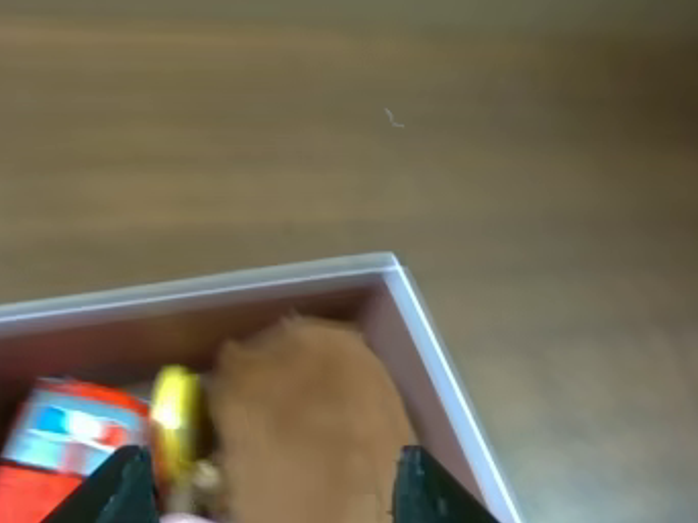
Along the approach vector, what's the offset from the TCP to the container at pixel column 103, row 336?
Along the gripper's pointing direction, the container at pixel column 103, row 336 lies ahead of the fingertips by 14.9 centimetres.

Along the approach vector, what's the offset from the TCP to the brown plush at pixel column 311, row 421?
Along the gripper's pointing direction, the brown plush at pixel column 311, row 421 lies ahead of the fingertips by 12.1 centimetres.

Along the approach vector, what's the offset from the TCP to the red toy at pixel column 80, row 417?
Along the gripper's pointing direction, the red toy at pixel column 80, row 417 lies ahead of the fingertips by 11.5 centimetres.

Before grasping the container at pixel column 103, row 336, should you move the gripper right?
no

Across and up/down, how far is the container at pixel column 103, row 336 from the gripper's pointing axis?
Aligning the claw with the container at pixel column 103, row 336 in the tool frame takes 7.0 centimetres left and 7.6 centimetres down.

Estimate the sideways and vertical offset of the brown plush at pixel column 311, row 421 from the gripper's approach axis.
The sideways and vertical offset from the gripper's axis to the brown plush at pixel column 311, row 421 is 1.2 centimetres right and 9.5 centimetres down.

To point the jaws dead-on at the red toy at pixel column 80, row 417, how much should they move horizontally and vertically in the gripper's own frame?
The sideways and vertical offset from the gripper's axis to the red toy at pixel column 80, row 417 is 7.1 centimetres left and 8.9 centimetres down.

